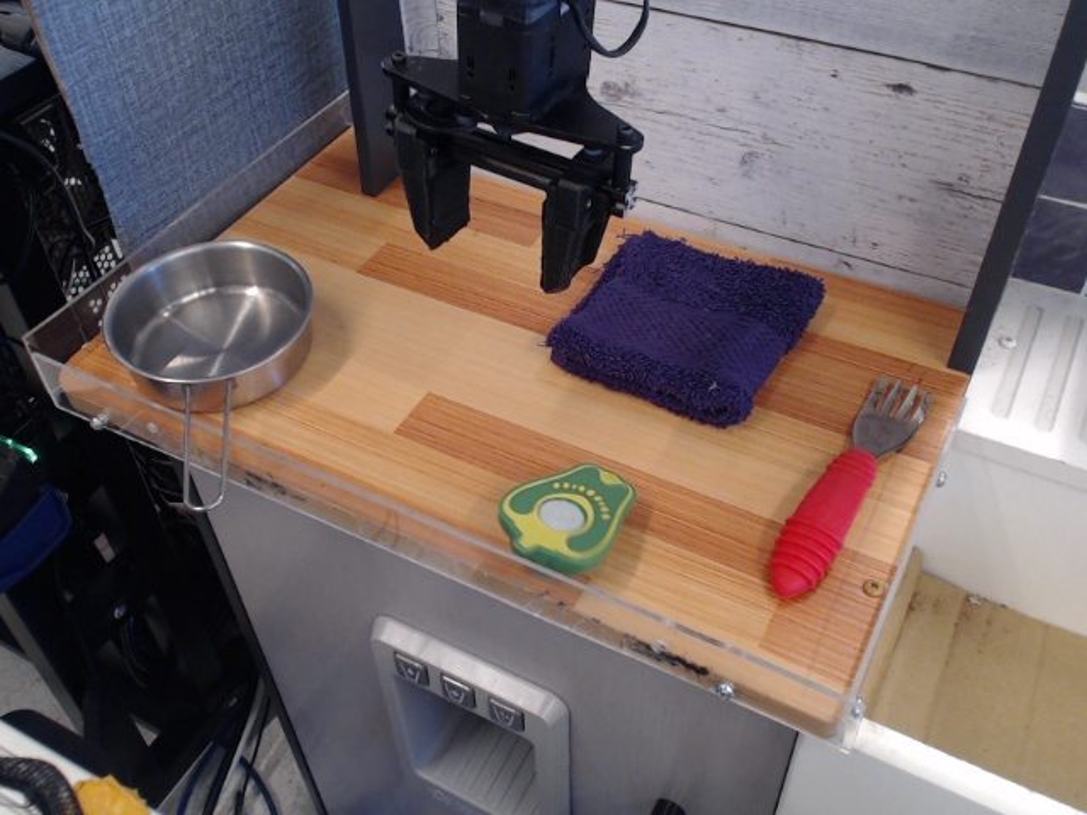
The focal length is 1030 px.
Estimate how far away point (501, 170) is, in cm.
37.1
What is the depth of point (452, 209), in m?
0.405
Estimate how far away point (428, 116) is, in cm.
37.4
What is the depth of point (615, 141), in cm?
33.8
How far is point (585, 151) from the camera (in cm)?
35.4
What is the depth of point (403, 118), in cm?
37.4
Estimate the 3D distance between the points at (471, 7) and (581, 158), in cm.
6.0
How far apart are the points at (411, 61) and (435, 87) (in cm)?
2.2
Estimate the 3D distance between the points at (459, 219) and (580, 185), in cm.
8.1
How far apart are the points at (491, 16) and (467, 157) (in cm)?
6.0
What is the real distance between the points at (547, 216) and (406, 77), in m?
0.071
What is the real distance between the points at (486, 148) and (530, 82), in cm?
3.8
